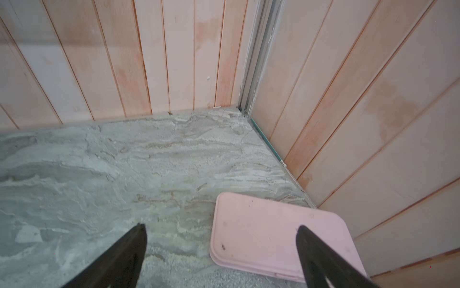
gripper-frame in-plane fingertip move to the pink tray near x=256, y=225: 5.0 cm right, 11.5 cm down
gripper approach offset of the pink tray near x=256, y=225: 9.4 cm
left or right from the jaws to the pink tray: right
